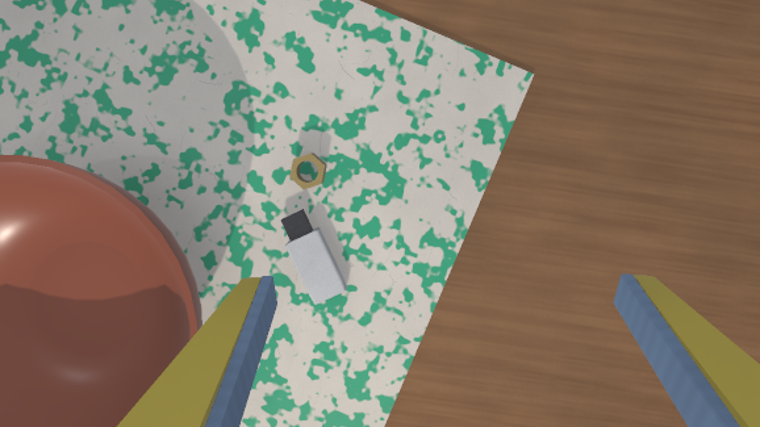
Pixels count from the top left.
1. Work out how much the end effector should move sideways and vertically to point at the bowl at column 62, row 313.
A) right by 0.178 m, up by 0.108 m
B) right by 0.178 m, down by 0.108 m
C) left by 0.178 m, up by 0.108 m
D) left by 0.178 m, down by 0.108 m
D) left by 0.178 m, down by 0.108 m
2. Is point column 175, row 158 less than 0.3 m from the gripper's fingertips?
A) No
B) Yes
B) Yes
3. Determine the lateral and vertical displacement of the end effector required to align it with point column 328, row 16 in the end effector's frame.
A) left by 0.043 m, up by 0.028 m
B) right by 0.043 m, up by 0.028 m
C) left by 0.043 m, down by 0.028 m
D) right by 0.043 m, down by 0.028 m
A) left by 0.043 m, up by 0.028 m
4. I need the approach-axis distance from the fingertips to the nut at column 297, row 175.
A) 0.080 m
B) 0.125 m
B) 0.125 m
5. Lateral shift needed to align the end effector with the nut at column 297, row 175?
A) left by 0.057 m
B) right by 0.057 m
A) left by 0.057 m
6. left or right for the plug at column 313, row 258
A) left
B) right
A) left
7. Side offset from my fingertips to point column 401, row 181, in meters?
left by 0.006 m
